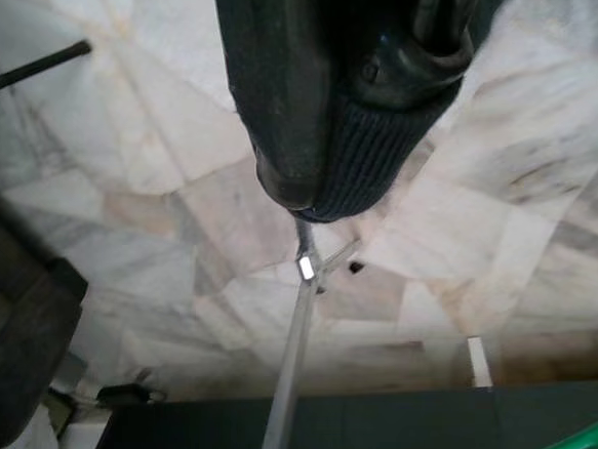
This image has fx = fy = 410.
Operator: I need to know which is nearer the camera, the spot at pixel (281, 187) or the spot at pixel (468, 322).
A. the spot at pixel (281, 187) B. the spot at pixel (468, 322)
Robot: A. the spot at pixel (281, 187)
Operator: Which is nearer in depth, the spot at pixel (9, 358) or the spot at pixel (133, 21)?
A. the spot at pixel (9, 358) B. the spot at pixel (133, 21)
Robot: B. the spot at pixel (133, 21)
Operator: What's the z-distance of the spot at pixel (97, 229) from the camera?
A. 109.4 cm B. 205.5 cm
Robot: A. 109.4 cm
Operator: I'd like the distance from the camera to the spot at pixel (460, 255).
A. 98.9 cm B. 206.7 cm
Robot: A. 98.9 cm
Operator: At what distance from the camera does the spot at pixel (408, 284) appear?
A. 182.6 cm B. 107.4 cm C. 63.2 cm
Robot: B. 107.4 cm
